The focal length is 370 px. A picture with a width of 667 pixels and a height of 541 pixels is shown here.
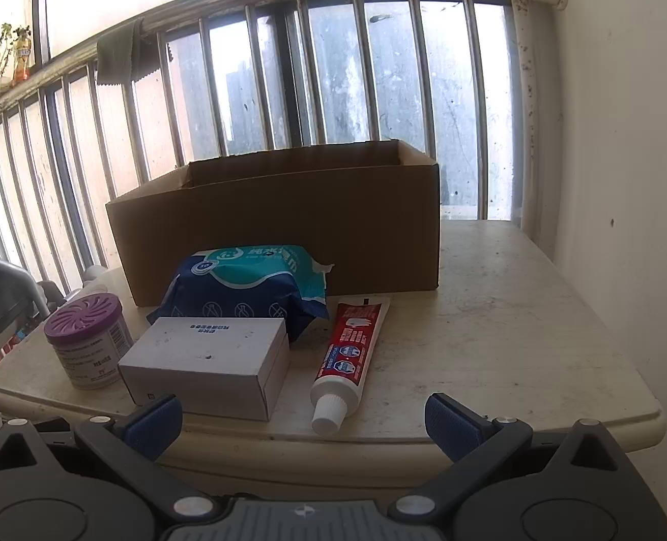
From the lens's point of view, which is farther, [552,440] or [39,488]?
[552,440]

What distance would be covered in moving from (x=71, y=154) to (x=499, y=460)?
4.230ft

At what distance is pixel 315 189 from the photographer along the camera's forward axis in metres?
0.29

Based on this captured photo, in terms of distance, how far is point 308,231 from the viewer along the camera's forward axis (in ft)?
1.01

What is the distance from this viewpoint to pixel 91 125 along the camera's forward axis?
0.88 m

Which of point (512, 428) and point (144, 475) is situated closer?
point (144, 475)

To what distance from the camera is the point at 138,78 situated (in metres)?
0.75

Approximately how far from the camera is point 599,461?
0.06 metres

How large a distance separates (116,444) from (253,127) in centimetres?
90.9

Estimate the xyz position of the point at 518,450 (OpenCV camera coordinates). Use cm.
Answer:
(4.2, 3.9, 7.0)

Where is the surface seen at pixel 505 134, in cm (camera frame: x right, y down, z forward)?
(43.4, -34.8, 83.3)

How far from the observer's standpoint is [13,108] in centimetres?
87.1

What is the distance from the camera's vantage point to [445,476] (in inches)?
2.41

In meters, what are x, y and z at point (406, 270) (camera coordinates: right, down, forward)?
(0.064, 0.000, 0.324)

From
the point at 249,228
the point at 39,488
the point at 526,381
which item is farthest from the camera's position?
the point at 249,228

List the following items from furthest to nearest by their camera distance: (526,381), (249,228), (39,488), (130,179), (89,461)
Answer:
1. (130,179)
2. (249,228)
3. (526,381)
4. (89,461)
5. (39,488)

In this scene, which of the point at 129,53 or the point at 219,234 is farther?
the point at 129,53

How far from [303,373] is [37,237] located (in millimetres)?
1367

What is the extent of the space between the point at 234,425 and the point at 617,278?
78.5 centimetres

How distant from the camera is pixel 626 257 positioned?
1.931 ft

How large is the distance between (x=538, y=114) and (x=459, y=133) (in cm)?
21.9

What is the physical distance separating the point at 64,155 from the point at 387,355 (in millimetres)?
1223

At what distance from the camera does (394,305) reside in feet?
1.03
